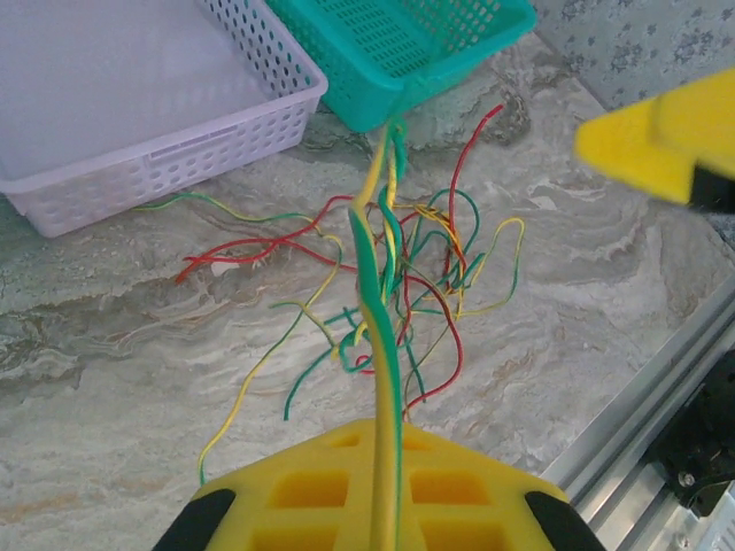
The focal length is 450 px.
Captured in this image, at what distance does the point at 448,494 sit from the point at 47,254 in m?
0.371

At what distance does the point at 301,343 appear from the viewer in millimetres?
364

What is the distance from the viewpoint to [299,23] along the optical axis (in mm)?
403

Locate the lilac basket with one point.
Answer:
[172,161]

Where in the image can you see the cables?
(396, 299)

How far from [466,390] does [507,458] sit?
0.063 m

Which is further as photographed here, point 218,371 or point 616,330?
point 616,330

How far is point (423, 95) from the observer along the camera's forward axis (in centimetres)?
51.0

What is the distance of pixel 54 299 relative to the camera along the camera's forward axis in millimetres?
323

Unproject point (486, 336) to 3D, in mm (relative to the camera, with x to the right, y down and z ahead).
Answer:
(105, 56, 419)

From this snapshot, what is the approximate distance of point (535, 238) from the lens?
49.2 cm

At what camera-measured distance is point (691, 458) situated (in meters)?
0.415

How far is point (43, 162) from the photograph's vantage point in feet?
1.183

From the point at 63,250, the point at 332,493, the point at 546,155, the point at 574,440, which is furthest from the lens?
the point at 546,155

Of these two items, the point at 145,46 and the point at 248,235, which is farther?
the point at 145,46

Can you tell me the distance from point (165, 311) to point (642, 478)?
439 mm

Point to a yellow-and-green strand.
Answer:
(369, 270)

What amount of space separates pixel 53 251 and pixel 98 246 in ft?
0.098

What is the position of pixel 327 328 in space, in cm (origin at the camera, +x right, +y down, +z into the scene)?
(-3.8, 4.4, 37.6)

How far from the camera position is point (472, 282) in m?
0.441
